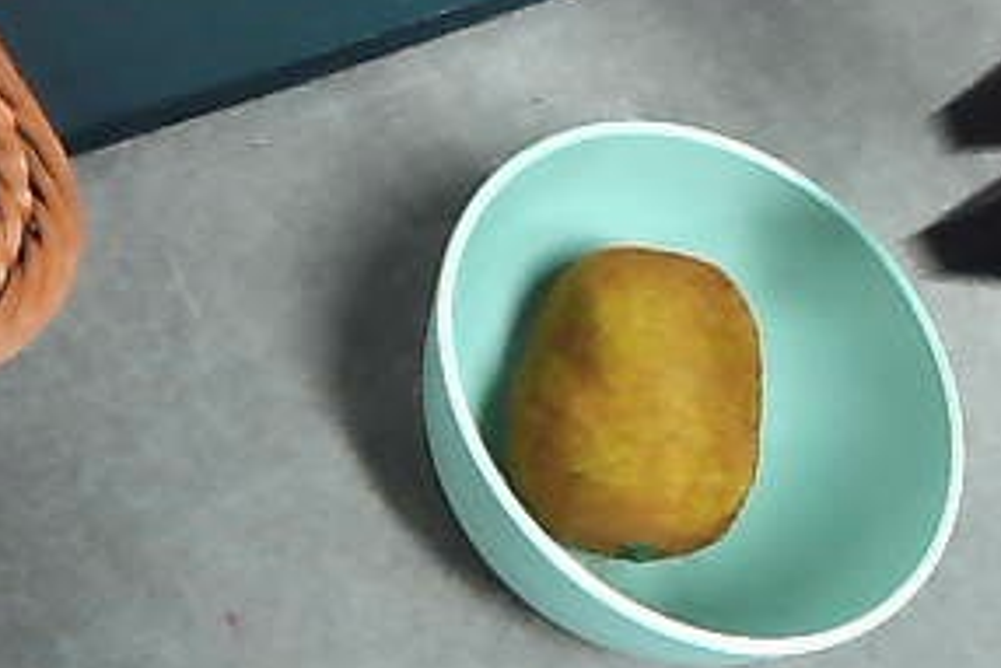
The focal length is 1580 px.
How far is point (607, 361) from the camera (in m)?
0.329
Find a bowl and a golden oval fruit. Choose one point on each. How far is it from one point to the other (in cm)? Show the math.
Bowl: pixel (855, 407), depth ≈ 37.2 cm
Golden oval fruit: pixel (631, 403), depth ≈ 32.7 cm
Offset across the image ≈ 5.2 cm
Depth offset = 37.2 - 32.7 = 4.5 cm
Total distance = √(offset across the image² + depth offset²) = √(5.2² + 4.5²) = 6.9 cm
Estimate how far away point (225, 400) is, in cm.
33.2
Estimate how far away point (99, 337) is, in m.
0.324
